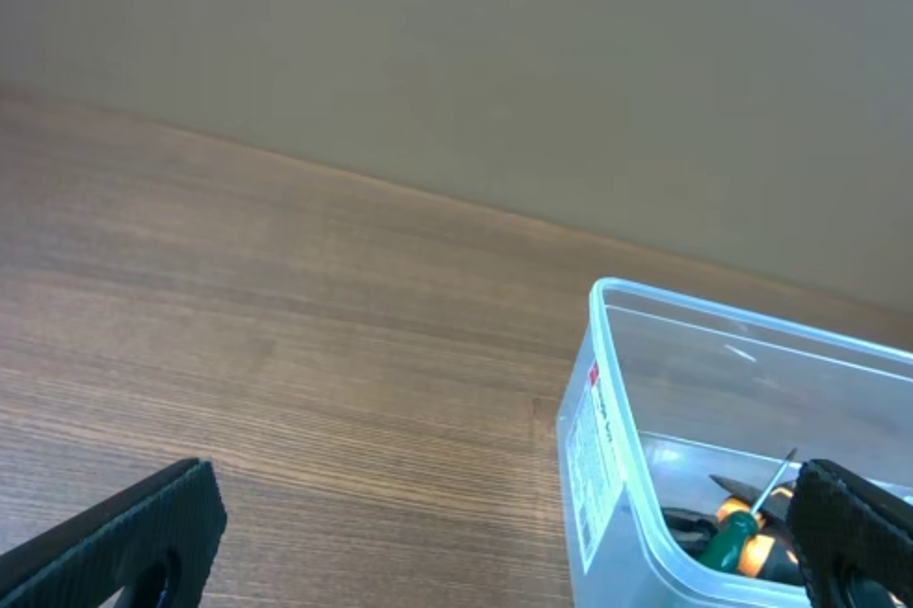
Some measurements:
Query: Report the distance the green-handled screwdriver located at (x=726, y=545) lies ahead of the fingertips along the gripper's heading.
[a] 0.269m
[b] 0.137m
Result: b
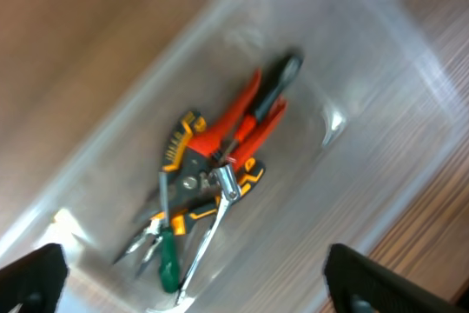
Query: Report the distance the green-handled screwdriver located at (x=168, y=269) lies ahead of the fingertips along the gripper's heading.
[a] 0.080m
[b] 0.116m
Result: b
